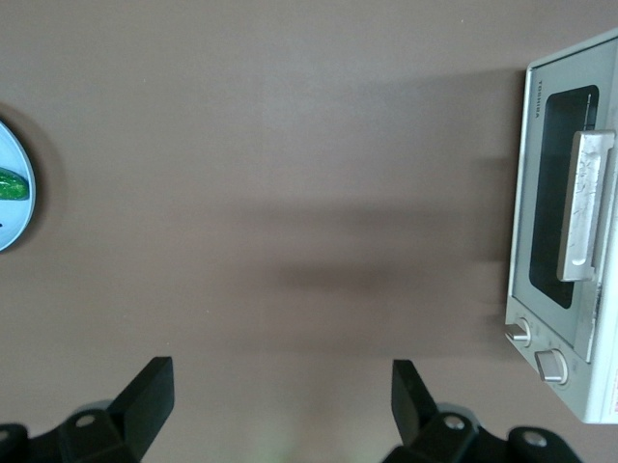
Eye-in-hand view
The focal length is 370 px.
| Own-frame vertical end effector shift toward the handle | Up |
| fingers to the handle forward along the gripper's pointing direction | 6.9 inches |
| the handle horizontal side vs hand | Right |
